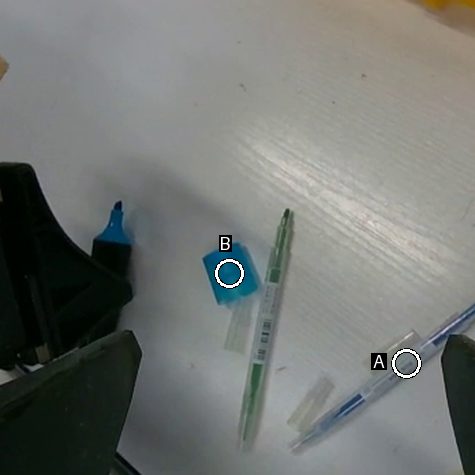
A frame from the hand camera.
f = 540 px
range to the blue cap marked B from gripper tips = 17.5 cm
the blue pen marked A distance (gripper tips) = 15.6 cm
